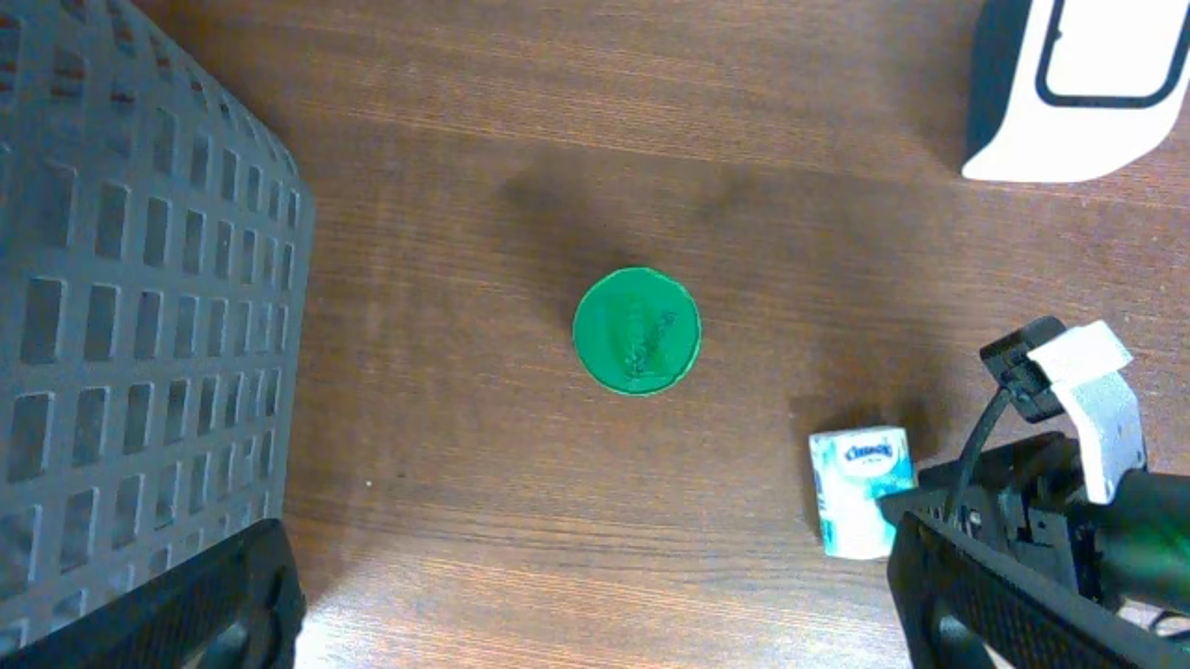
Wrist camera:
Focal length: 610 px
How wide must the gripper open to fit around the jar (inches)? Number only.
2.6

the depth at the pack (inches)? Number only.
14.0

